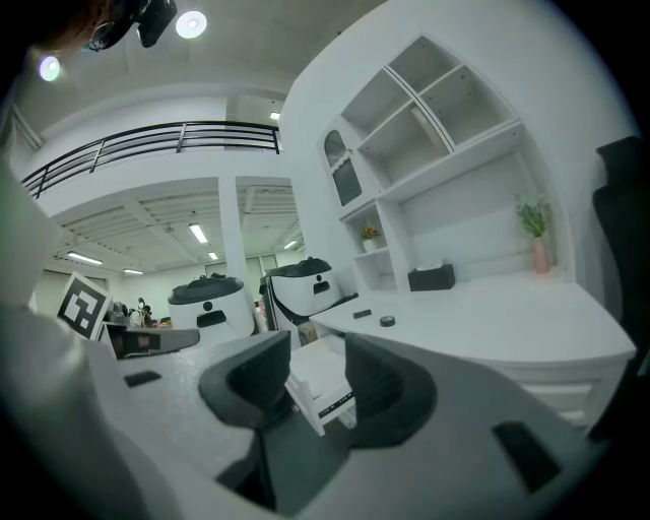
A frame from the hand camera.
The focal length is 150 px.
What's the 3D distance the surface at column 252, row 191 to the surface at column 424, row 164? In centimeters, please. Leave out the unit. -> 238
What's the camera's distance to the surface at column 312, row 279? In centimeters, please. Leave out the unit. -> 114
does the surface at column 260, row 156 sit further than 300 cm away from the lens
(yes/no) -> No
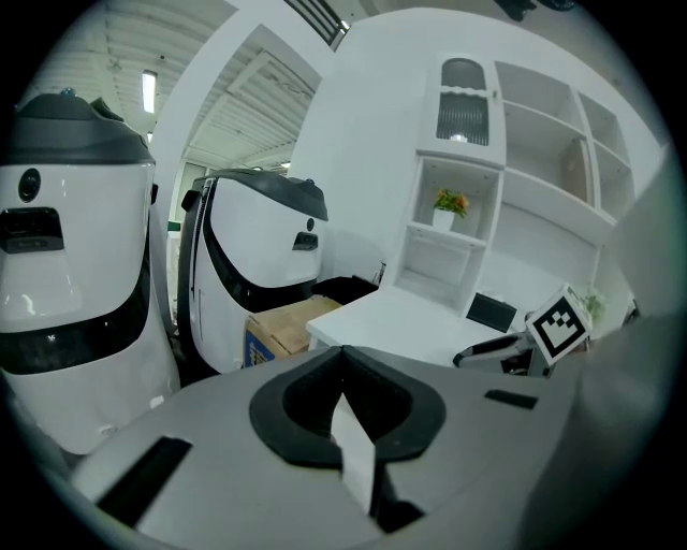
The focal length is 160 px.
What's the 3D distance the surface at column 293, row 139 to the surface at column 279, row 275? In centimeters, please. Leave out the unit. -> 340
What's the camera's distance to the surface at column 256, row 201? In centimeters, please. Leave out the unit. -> 44
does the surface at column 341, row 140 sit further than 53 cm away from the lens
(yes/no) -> Yes
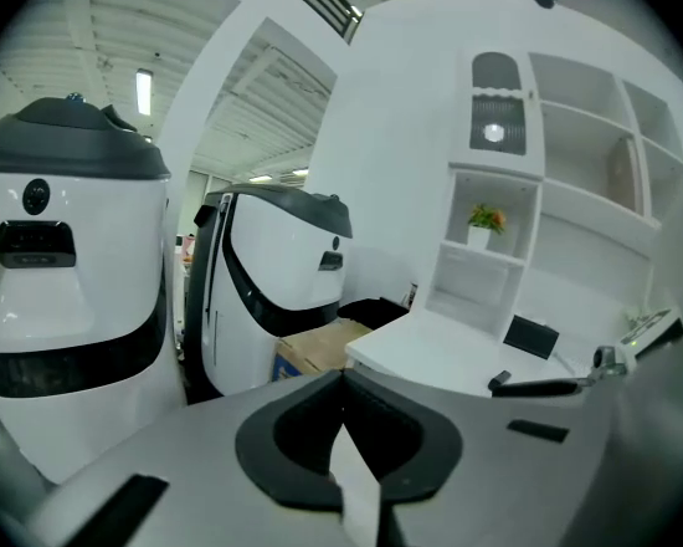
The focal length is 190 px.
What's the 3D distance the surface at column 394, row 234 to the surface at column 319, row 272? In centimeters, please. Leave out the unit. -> 45
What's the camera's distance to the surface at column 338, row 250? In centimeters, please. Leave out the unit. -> 73
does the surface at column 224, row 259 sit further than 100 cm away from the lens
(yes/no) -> No
